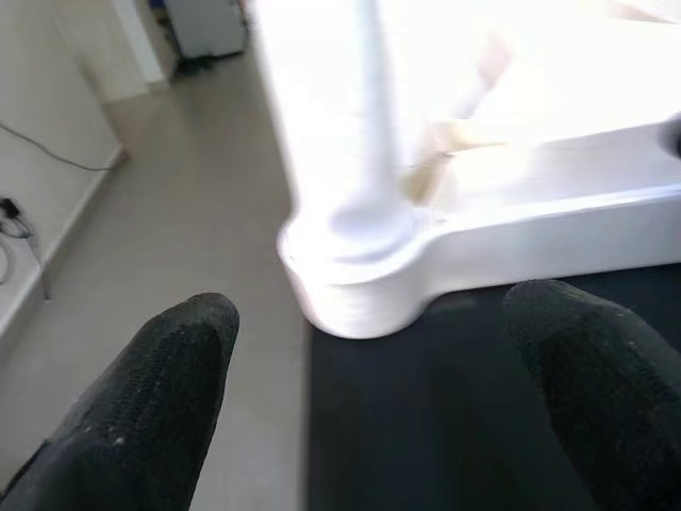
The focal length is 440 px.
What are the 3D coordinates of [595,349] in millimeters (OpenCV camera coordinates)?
(40, 15, 71)

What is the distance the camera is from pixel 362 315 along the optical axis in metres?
0.205

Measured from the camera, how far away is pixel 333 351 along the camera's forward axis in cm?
21.7

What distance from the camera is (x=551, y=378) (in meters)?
0.081

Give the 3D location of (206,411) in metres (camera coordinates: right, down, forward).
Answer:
(-0.025, 0.028, 0.079)

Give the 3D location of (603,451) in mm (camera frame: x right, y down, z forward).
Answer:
(40, 30, 68)

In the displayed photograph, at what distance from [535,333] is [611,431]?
0.023 metres

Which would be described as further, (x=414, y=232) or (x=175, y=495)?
(x=414, y=232)

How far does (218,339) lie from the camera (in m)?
0.088

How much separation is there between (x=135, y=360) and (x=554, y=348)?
73mm

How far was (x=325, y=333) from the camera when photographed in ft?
0.743

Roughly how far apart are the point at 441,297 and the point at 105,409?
187mm

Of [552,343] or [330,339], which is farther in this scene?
[330,339]

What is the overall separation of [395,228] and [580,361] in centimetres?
11.9

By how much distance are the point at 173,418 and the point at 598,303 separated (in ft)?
0.243

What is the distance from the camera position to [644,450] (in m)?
0.061

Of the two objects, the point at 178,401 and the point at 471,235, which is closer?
the point at 178,401

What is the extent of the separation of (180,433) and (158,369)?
11 mm

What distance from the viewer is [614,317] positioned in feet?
0.237

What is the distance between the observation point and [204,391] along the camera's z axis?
0.079 m

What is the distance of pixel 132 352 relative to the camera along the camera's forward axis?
0.234 ft
